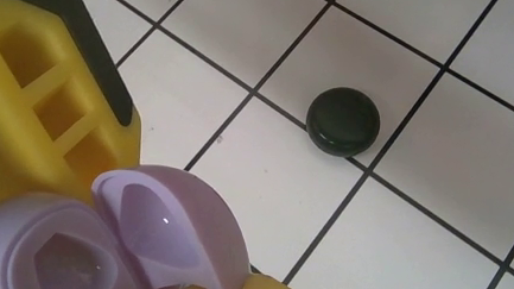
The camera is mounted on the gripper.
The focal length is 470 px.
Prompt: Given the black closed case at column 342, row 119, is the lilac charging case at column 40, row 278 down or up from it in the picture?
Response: Down.

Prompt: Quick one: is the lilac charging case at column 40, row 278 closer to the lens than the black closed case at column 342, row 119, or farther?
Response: Closer.

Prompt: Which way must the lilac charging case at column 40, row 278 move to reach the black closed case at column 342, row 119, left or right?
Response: Right.

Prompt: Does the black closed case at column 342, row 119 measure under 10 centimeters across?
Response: Yes.

